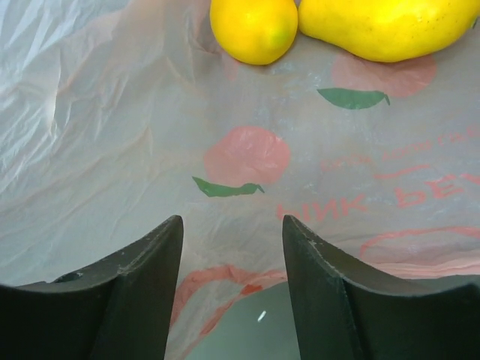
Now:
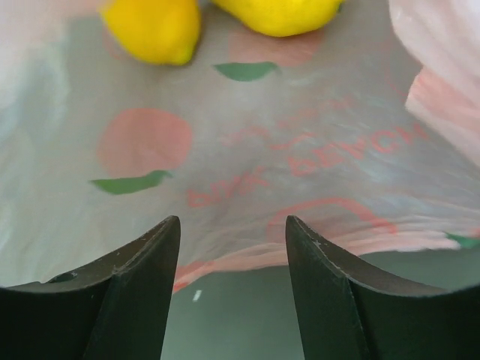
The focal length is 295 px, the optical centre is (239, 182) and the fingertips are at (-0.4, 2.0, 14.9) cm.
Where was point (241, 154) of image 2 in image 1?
[340, 180]
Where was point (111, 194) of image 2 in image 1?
[206, 194]
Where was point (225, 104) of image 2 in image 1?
[329, 130]
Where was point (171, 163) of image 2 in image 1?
[266, 179]
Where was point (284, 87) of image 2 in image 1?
[393, 118]
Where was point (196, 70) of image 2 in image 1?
[299, 93]
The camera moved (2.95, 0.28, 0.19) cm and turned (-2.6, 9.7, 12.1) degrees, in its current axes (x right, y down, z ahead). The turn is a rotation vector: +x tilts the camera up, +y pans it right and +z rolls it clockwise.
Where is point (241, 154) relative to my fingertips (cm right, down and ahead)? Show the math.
Match in image 1: (340, 180)
Lens distortion: small
With the camera's turn undone = (340, 180) rotated by (2.6, -9.7, -12.1) degrees = (283, 152)
Shift in x = 283 - 241 = 42 px
Pixels from centre = 283 - 239 = 44 px
Depth = (focal length · move right - pixels from centre · move ahead) / shift = (295 · 2.95 - 44 · 0.19) / 42 = (870.25 - 8.36) / 42 = 861.89 / 42 = 20.5 cm
Right of the camera = (x - centre x) · depth / focal length = (241 - 239) · 20.5 / 295 = 0.1 cm
Down from the camera = (y - centre y) · depth / focal length = (154 - 182) · 20.5 / 295 = -1.9 cm
From the fingertips = (right, down, depth) - fingertips = (0.1, -1.9, 20.5) - (-0.4, 2.0, 14.9) = (0.5, -3.9, 5.6) cm
Between the fingers? no
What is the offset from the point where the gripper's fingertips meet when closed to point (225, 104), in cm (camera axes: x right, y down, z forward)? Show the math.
Match in image 1: (329, 130)
Lens distortion: small
With the camera's turn undone = (329, 130) rotated by (2.6, -9.7, -12.1) degrees = (264, 106)
Shift in x = 264 - 225 = 39 px
Pixels from centre = 264 - 239 = 25 px
Depth = (focal length · move right - pixels from centre · move ahead) / shift = (295 · 2.95 - 25 · 0.19) / 39 = (870.25 - 4.75) / 39 = 865.5 / 39 = 22.2 cm
Right of the camera = (x - centre x) · depth / focal length = (225 - 239) · 22.2 / 295 = -1.1 cm
Down from the camera = (y - centre y) · depth / focal length = (104 - 182) · 22.2 / 295 = -5.9 cm
From the fingertips = (right, down, depth) - fingertips = (-1.1, -5.9, 22.2) - (-0.4, 2.0, 14.9) = (-0.7, -7.9, 7.3) cm
Between the fingers? no
